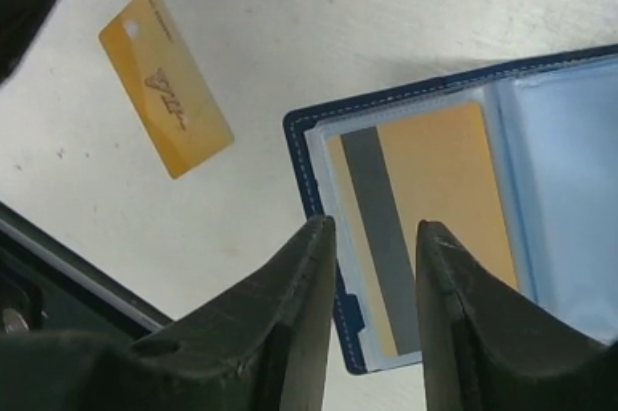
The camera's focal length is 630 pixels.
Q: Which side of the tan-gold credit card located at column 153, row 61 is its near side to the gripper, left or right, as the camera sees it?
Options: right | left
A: right
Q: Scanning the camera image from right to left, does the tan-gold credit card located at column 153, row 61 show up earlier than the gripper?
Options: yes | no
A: no
